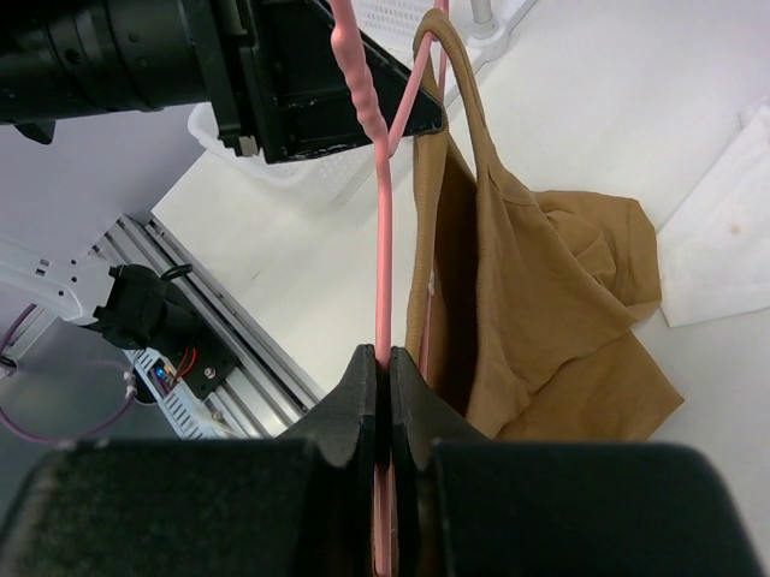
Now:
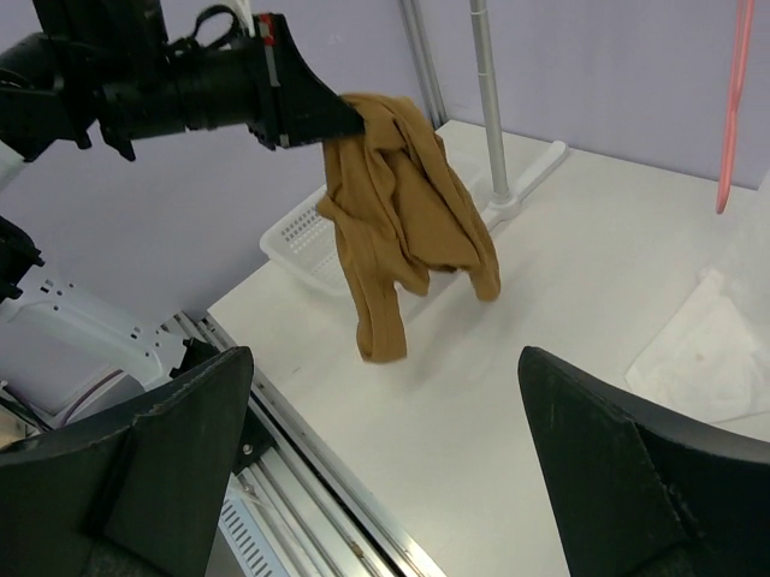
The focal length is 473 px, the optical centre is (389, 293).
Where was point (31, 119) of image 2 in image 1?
moved
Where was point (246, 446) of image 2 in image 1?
[207, 370]
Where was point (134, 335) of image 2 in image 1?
[40, 271]
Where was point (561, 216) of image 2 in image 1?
[562, 49]
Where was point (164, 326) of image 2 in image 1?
[108, 235]
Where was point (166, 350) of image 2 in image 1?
[87, 285]
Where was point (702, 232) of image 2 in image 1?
[751, 52]
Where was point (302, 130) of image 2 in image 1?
moved
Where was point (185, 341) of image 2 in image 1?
[113, 271]
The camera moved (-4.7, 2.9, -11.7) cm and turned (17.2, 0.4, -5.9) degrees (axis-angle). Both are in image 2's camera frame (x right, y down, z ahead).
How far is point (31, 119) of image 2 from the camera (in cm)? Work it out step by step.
Match in image 1: it moved, so can't triangulate
Depth by eye ≈ 32.2 cm
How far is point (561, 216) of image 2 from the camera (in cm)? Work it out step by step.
Match in image 1: (562, 49)
Lens distortion: small
With the camera's turn undone = (562, 49) rotated by (-17.2, -0.4, 5.9) degrees = (557, 225)
Disparity in y = 225 - 216 = 9 px, too small to triangulate
Depth by eye ≈ 78.1 cm
